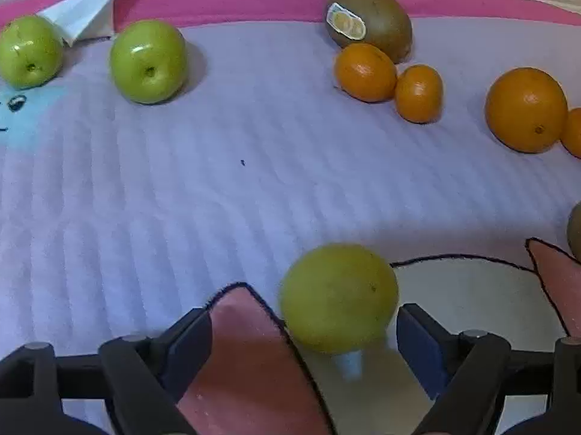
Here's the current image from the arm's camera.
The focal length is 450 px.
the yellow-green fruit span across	4.4 cm
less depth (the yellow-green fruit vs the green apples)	the yellow-green fruit
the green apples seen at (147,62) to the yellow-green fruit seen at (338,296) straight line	16.4 cm
